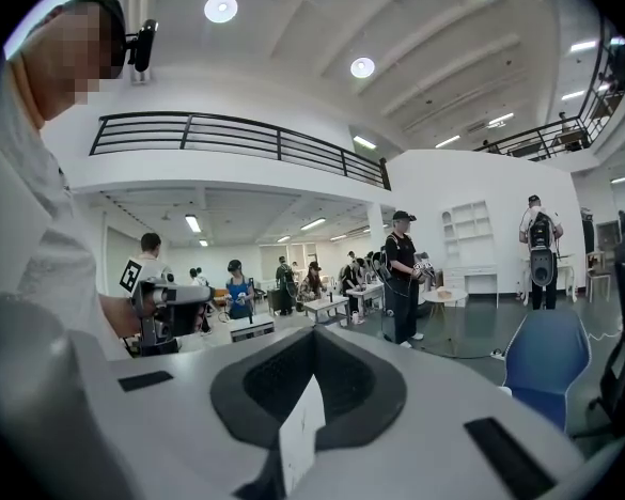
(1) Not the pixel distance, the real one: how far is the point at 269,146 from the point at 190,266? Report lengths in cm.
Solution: Close to 554.8 centimetres.
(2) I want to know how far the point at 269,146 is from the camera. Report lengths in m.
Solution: Approximately 2.451 metres.
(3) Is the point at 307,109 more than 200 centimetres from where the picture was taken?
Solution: yes
